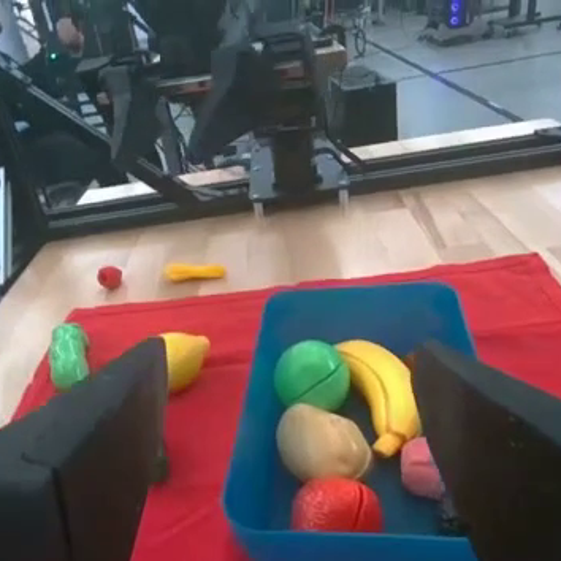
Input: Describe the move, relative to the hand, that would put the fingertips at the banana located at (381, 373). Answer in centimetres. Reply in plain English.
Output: Should be 7.3cm right, 11.1cm down and 18.6cm forward.
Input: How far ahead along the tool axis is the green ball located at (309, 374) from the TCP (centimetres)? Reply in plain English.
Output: That'd be 18.2cm.
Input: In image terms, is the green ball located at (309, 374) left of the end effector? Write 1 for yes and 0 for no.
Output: 0
